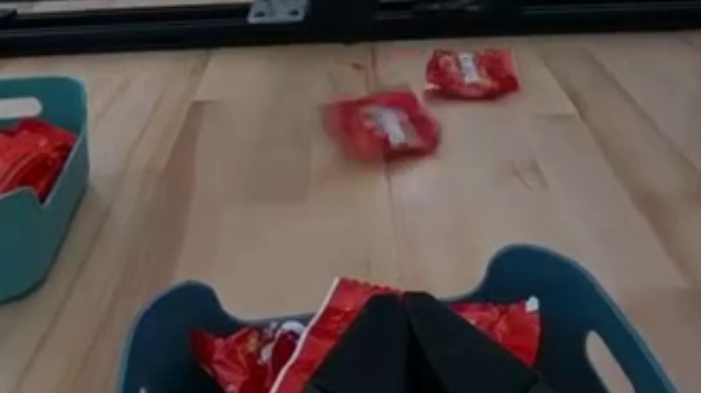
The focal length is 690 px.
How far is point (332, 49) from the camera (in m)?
0.603
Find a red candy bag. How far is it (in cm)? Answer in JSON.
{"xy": [466, 75], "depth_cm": 52.4}
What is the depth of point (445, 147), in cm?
44.2
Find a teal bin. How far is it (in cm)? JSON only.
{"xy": [5, 234], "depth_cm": 30.7}
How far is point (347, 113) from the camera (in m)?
0.487
